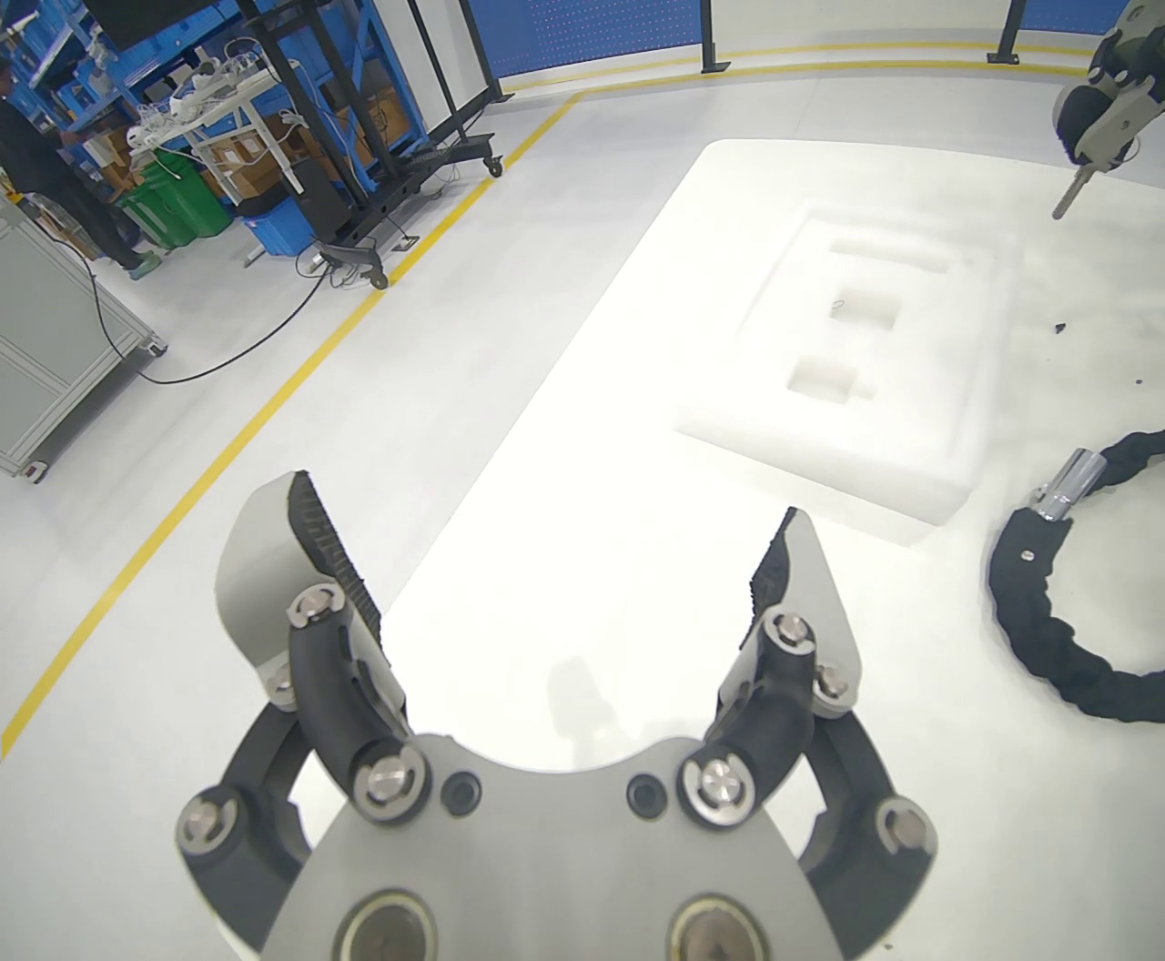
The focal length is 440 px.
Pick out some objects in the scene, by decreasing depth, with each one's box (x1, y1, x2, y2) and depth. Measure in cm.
1. green plastic bin: [117, 185, 197, 250]; 299.9 cm
2. cardboard box: [100, 164, 138, 197]; 270.7 cm
3. green plastic bin: [142, 154, 231, 238]; 269.1 cm
4. cardboard box: [370, 87, 411, 147]; 248.6 cm
5. blue plastic bin: [244, 197, 313, 257]; 229.2 cm
6. cardboard box: [220, 154, 282, 199]; 223.6 cm
7. cardboard box: [210, 132, 269, 167]; 208.0 cm
8. black wheeled stand: [238, 0, 503, 288]; 193.3 cm
9. white foam block: [677, 202, 1022, 524]; 32.4 cm

